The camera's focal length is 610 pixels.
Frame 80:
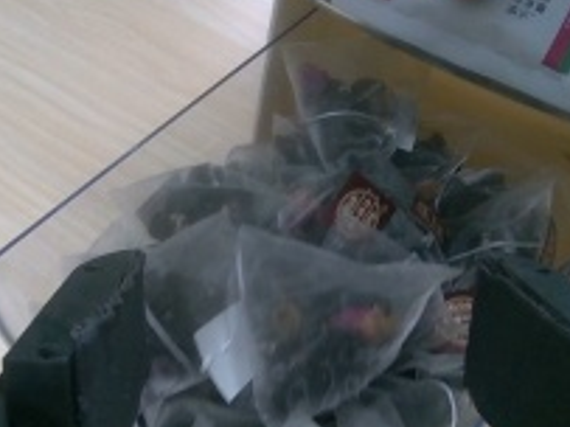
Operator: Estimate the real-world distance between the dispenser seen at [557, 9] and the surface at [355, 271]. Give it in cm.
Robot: 8.5
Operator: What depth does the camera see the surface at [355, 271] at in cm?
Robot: 18.3
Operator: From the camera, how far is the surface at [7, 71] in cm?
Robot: 31.7
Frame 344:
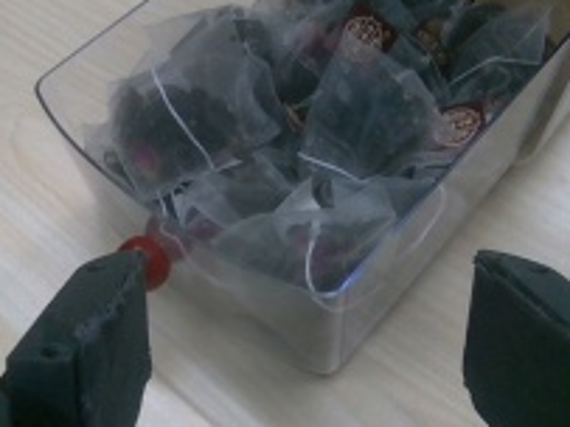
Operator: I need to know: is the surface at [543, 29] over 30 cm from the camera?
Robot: No
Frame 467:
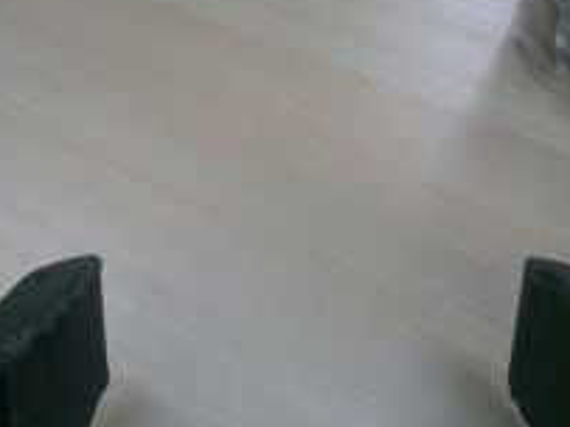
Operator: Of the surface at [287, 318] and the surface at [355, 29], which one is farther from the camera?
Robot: surface at [355, 29]
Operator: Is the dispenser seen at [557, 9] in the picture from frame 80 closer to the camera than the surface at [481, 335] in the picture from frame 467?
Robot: No
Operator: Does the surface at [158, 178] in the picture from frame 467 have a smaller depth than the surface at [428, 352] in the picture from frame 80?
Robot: Yes
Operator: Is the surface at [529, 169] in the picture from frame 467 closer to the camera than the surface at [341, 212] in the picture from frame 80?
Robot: Yes
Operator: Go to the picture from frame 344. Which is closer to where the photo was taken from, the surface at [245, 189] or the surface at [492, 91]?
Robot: surface at [245, 189]
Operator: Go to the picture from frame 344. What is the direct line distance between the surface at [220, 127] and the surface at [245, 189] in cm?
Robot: 3.2
